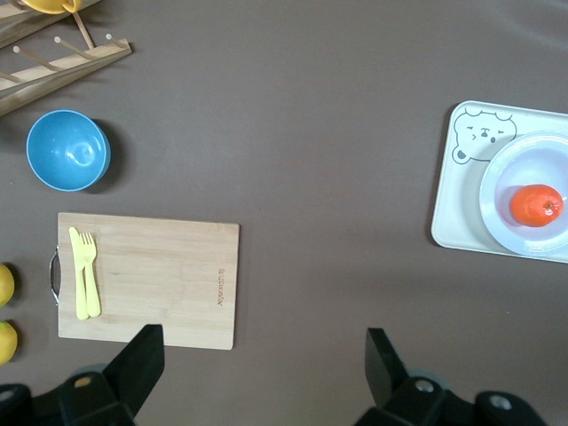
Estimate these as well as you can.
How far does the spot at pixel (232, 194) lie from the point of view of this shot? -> 629mm
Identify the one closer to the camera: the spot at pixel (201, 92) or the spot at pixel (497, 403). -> The spot at pixel (497, 403)
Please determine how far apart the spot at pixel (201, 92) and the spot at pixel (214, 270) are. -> 321mm
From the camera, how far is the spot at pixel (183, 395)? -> 665mm
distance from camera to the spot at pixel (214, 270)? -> 631mm
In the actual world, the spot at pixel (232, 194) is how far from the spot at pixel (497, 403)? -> 564mm
